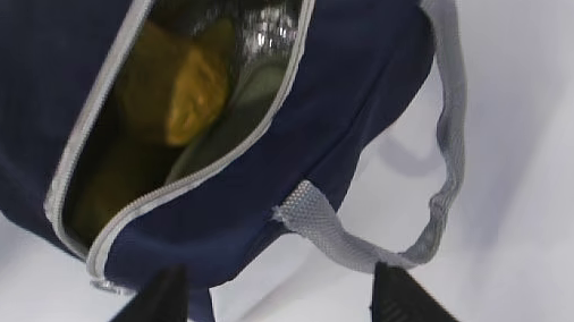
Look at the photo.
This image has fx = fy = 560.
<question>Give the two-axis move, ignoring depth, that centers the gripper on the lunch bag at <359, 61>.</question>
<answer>3.7 cm right, 2.4 cm up</answer>
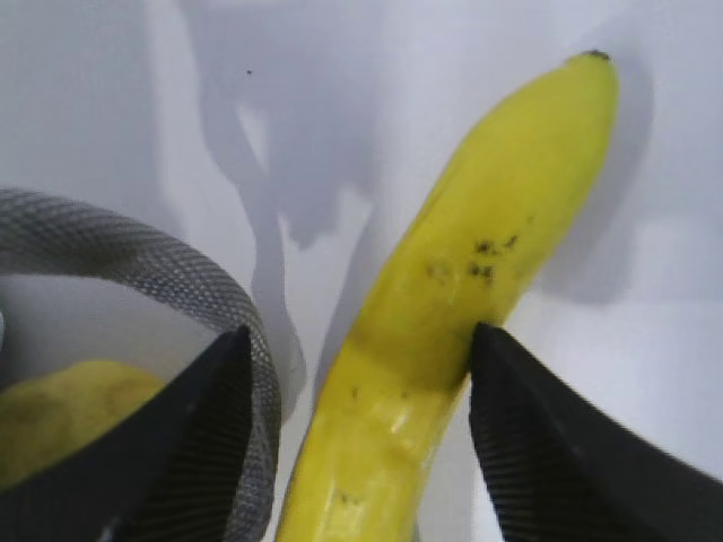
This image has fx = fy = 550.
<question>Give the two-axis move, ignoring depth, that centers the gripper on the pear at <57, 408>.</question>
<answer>8.0 cm left, 2.6 cm down</answer>
